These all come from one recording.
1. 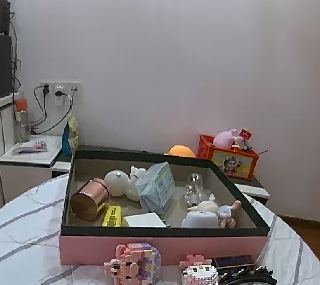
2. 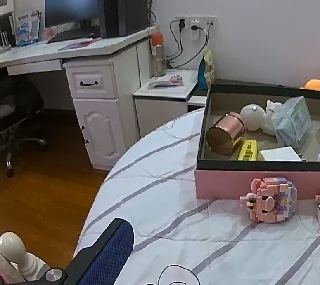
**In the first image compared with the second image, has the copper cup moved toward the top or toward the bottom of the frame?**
toward the bottom

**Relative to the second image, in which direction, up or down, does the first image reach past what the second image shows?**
up

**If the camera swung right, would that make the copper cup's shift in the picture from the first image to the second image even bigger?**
no

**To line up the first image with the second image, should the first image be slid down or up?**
up

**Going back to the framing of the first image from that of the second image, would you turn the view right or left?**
right

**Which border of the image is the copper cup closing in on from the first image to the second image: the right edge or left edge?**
right edge

